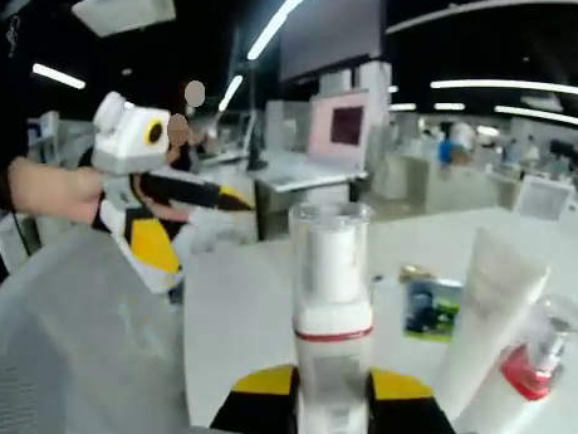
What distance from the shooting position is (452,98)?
396.6 cm

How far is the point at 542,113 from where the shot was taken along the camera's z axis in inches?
105.12

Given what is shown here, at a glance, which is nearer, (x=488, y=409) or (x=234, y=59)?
(x=488, y=409)

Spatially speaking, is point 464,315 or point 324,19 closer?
point 464,315

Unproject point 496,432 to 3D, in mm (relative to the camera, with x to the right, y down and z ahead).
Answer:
(123, 133, 85)

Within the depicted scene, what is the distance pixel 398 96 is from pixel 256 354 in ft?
17.645

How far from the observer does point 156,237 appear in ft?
0.575

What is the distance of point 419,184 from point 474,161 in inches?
34.31

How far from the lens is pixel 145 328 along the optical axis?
0.938ft

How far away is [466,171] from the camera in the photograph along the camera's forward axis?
2.225 meters

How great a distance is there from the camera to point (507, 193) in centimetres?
191.2

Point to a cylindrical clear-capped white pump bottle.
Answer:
(331, 317)

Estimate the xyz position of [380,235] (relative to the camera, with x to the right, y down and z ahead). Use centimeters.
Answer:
(22.2, 4.5, 62.5)

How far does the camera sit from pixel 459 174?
2.317 meters

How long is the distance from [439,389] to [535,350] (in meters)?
0.101

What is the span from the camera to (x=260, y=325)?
0.338 metres

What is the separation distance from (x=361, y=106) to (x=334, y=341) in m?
0.700

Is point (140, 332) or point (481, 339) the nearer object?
point (481, 339)
